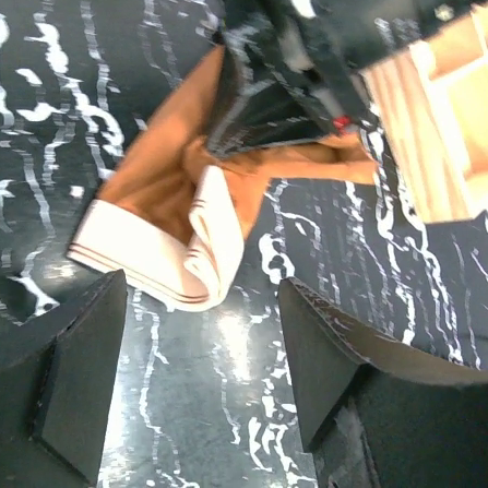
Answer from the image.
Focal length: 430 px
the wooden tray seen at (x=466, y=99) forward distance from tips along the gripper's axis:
29 cm
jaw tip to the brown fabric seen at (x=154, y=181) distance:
12 cm
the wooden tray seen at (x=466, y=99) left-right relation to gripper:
Right
